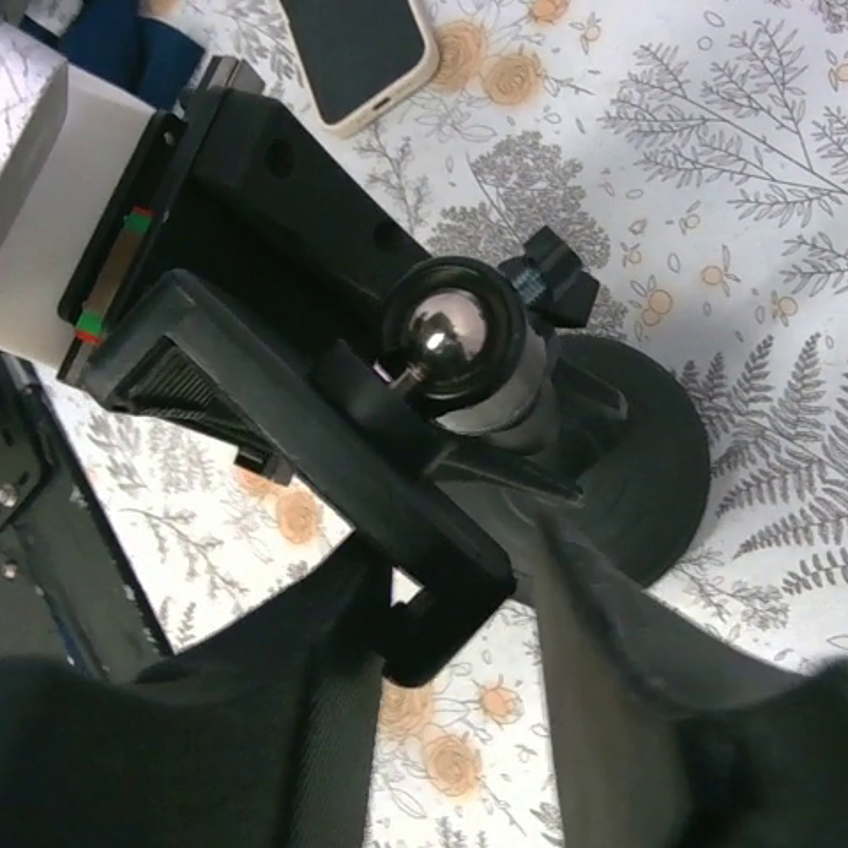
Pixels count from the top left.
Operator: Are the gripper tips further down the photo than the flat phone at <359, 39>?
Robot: Yes.
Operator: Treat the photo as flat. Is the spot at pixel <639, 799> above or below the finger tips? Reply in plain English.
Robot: The spot at pixel <639, 799> appears below the finger tips in the photo.
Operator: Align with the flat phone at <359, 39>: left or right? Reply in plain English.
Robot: Left, as far as I can tell.
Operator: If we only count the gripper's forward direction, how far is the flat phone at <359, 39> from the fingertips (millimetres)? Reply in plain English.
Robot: 347 millimetres or so.
